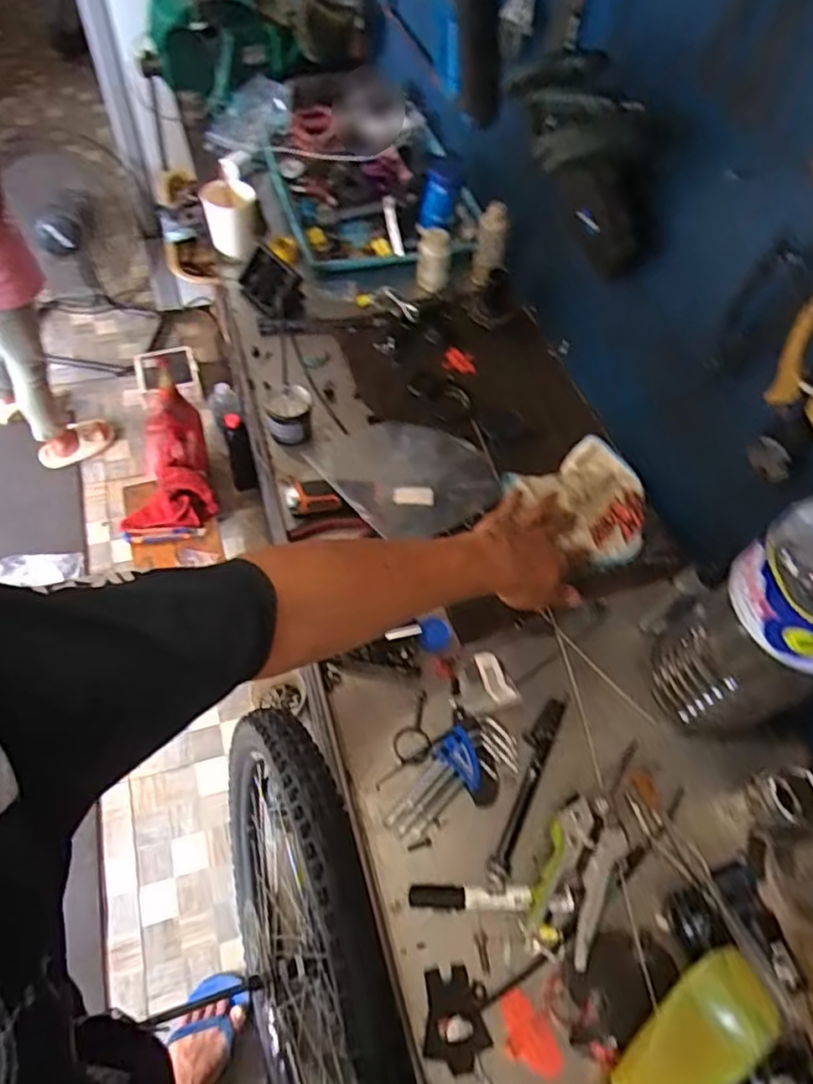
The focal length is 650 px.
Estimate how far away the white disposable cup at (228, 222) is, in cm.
92.6
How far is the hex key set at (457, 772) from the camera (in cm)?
56.2
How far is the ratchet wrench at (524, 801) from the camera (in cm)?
57.1
